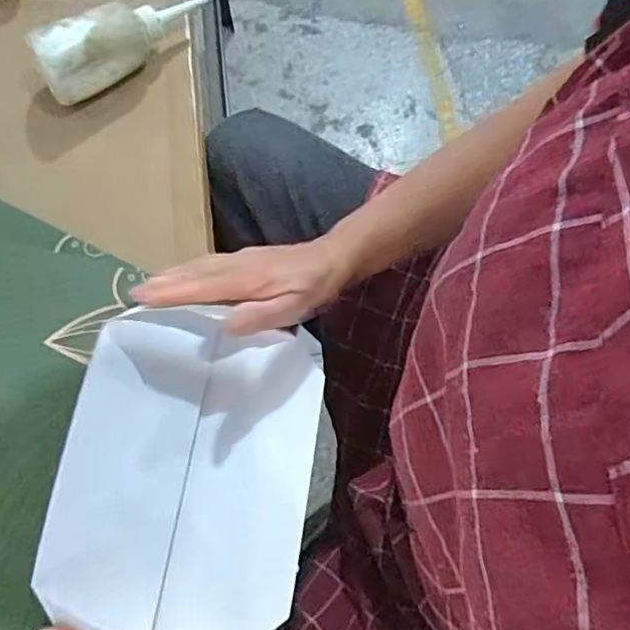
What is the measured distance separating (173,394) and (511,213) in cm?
29.0

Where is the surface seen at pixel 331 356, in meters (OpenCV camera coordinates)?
(0.014, 0.035, 0.511)

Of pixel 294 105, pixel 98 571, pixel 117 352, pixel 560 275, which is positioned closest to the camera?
pixel 560 275

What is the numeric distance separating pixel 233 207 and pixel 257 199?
0.02 meters

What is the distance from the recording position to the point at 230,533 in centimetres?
39.0

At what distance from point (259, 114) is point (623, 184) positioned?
422mm

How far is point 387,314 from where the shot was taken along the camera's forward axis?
490mm

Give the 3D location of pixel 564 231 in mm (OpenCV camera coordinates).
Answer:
(71, -24, 171)

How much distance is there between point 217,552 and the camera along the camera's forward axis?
0.38m

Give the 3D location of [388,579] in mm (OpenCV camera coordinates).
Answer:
(52, 188, 429)

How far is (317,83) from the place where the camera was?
1461 millimetres

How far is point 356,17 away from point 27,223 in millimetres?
1357

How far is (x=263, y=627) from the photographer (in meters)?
0.37

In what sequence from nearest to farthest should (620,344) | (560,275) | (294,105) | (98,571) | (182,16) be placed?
(620,344) < (560,275) < (98,571) < (182,16) < (294,105)

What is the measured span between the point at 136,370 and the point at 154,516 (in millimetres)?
96

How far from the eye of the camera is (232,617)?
365 mm

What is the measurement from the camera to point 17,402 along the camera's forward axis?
1.311 feet

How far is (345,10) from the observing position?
1560mm

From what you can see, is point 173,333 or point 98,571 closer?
point 98,571

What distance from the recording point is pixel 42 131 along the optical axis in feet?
1.69

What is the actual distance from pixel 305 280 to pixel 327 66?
4.082 feet

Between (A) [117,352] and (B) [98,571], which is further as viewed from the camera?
(A) [117,352]

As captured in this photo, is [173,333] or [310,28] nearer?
[173,333]
